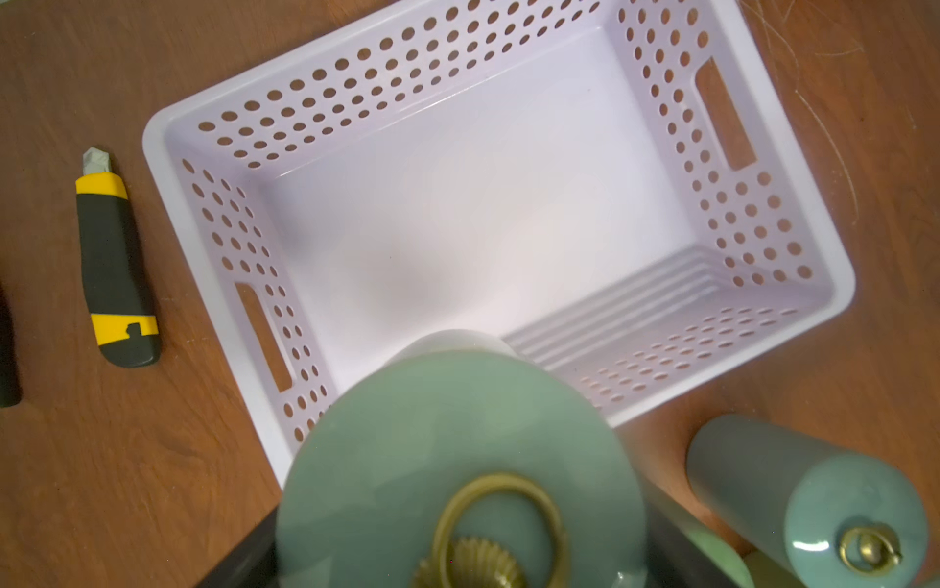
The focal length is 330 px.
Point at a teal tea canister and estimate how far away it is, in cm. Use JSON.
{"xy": [824, 507], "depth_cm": 17.8}
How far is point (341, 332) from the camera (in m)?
0.263
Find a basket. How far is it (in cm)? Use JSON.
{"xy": [478, 166], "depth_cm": 26.6}
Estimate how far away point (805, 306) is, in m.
0.196
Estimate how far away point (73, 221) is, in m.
0.266
